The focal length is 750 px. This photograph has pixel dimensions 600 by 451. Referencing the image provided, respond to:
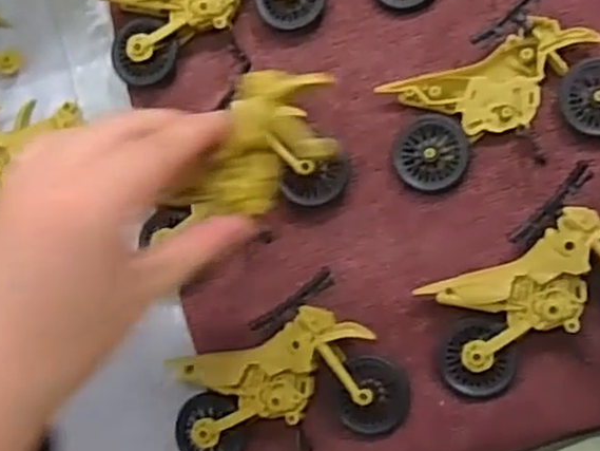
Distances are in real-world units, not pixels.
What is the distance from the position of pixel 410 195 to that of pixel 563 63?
0.320 feet

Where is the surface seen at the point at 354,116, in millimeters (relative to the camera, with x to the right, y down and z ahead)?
(28, -56, 387)

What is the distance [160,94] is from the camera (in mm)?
420

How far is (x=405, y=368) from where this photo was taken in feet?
1.201

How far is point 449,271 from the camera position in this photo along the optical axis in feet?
1.206

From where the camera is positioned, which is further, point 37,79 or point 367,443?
point 37,79

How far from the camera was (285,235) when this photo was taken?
389 millimetres

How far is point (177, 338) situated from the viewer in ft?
1.335

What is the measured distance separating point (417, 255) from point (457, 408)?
0.077 meters

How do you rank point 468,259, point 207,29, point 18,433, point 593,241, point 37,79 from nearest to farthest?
point 18,433
point 593,241
point 468,259
point 207,29
point 37,79

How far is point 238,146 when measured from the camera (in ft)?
0.971

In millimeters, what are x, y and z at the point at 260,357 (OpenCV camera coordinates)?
(-19, 65, 373)

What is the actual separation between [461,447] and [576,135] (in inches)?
6.34

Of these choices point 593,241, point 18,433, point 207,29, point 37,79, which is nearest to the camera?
point 18,433

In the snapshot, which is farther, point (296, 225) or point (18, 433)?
point (296, 225)

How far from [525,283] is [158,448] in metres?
0.209

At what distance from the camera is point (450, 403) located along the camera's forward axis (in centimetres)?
35.6

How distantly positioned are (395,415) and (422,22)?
0.648 feet

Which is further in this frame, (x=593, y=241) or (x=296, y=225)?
(x=296, y=225)

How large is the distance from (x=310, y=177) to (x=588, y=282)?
5.65 inches

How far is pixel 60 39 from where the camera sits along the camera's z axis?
1.458 feet

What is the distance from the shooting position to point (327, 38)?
1.297 ft

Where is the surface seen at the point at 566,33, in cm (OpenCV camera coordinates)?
(12.9, -9.3, 35.7)
